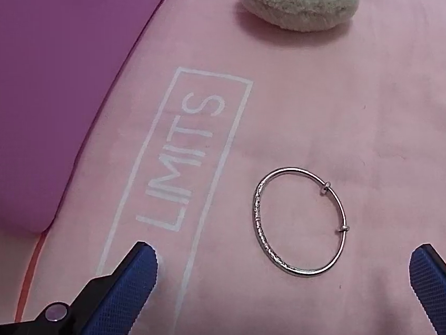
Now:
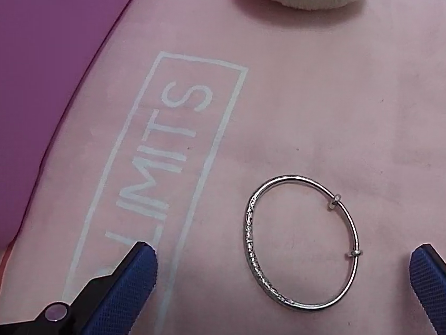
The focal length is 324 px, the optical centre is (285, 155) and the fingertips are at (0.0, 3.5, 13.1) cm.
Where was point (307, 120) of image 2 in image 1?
[303, 123]
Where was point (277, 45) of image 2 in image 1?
[278, 62]
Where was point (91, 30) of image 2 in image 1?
[118, 47]
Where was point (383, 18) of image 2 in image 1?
[366, 37]
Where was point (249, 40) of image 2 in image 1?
[253, 58]
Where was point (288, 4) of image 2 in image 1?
[285, 27]
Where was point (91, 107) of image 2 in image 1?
[120, 113]
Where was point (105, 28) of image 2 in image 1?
[127, 45]
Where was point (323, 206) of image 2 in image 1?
[316, 191]
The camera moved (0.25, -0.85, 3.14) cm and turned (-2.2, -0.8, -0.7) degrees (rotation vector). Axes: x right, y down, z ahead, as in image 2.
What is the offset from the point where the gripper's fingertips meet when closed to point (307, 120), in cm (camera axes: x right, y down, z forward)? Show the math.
Same point in image 1: (303, 123)
Lens distortion: small
Corrected for the turn = (303, 123) rotated by (2.2, 0.8, 0.7) degrees = (308, 111)
Parallax in y = 111 - 120 = -9 px, too small to triangulate
Depth by eye ≈ 14.1 cm
Right of the camera = (x - centre x) * depth / focal length = (307 - 285) * 14.1 / 324 = 1.0 cm
Down from the camera = (y - centre y) * depth / focal length = (120 - 155) * 14.1 / 324 = -1.5 cm
From the fingertips = (right, down, depth) - fingertips = (1.0, -1.5, 14.1) - (0.0, 3.5, 13.1) = (1.0, -5.0, 1.0) cm
Is that point where the fingertips would close? no
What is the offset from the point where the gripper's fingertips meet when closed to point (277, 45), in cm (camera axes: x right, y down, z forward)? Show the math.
Same point in image 1: (278, 62)
Lens distortion: small
Corrected for the turn = (278, 62) rotated by (2.2, 0.8, 0.7) degrees = (284, 48)
Parallax in x = 284 - 277 = 7 px, too small to triangulate
Depth by eye ≈ 15.6 cm
Right of the camera ≈ -0.4 cm
Down from the camera ≈ -5.5 cm
From the fingertips = (right, down, depth) - fingertips = (-0.4, -5.5, 15.6) - (0.0, 3.5, 13.1) = (-0.4, -9.0, 2.5) cm
Is that point where the fingertips would close? no
